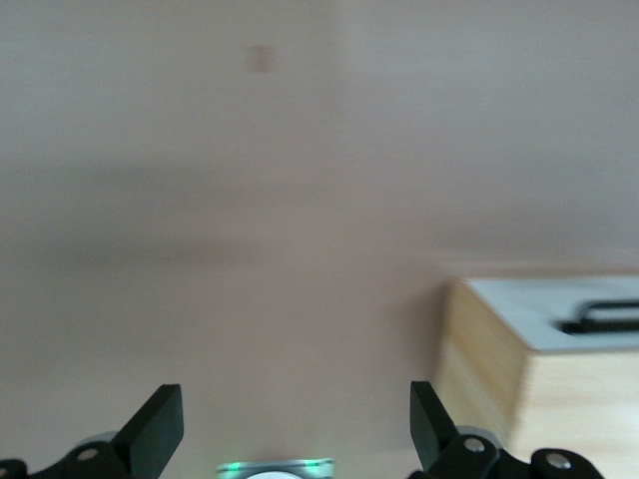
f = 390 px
1. gripper pushed 500 millimetres where it points... still short of the handle located at (x=586, y=324)?
1: No 2: Yes
1
2. Is the gripper more to the left than the handle located at (x=586, y=324) is?
1: Yes 2: No
1
